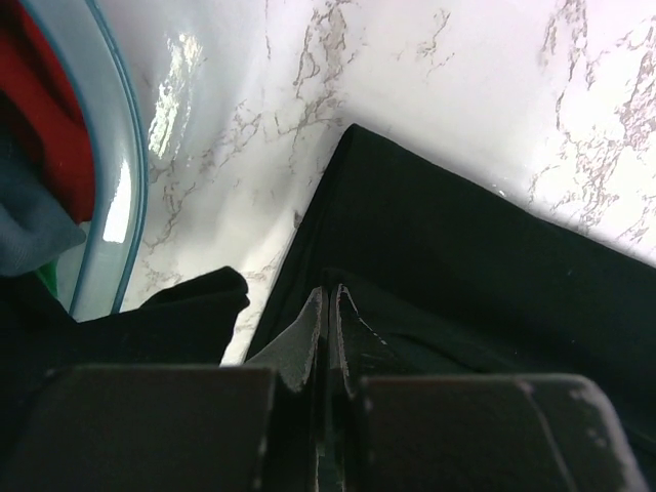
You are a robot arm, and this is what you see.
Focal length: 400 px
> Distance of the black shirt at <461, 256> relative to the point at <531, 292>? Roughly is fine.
Approx. 0.05 meters
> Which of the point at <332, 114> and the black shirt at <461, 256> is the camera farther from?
The black shirt at <461, 256>
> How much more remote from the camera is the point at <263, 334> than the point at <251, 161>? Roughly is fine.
Approx. 0.04 meters
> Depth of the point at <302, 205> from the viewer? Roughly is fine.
Approx. 0.19 meters
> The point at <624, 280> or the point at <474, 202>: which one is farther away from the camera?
The point at <624, 280>
